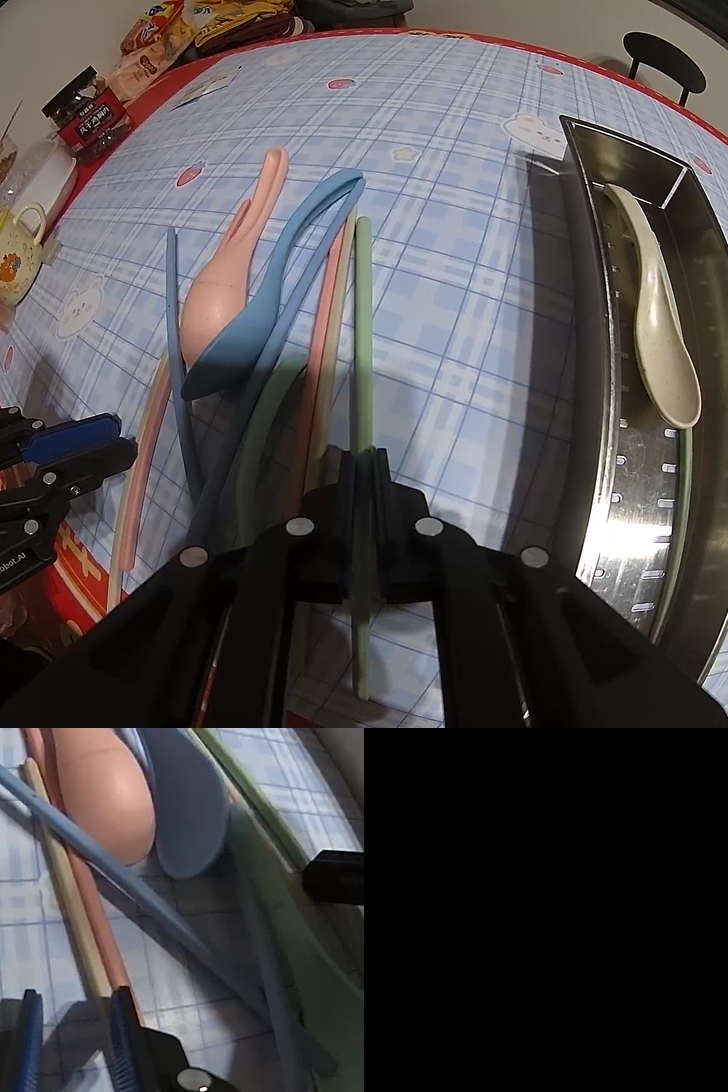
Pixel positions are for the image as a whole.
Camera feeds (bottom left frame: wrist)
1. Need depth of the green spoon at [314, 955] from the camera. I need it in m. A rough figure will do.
Approximately 0.16 m.
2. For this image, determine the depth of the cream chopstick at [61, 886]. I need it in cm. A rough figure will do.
That's 14 cm.
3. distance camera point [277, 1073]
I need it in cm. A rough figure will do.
Somewhere near 16 cm.
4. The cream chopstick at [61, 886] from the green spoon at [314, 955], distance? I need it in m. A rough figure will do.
Approximately 0.10 m.
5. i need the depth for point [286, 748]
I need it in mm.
Its depth is about 235 mm.
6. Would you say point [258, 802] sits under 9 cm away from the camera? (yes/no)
no
